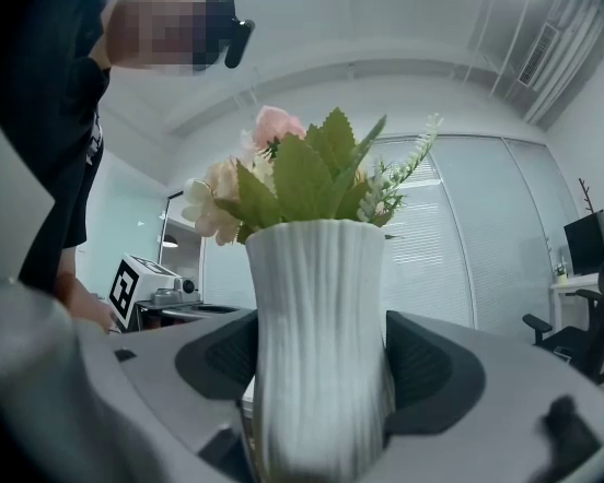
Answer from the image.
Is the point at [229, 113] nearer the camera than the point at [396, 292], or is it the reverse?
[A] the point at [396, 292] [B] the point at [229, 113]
[A] the point at [396, 292]
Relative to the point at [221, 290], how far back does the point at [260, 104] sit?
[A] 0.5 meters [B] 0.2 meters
[A] 0.5 meters
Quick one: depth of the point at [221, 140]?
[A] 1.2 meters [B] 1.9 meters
[B] 1.9 meters
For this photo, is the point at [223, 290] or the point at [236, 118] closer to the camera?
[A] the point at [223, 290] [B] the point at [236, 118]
[A] the point at [223, 290]
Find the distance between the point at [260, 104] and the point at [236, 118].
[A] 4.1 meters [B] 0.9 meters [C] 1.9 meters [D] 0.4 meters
[D] 0.4 meters
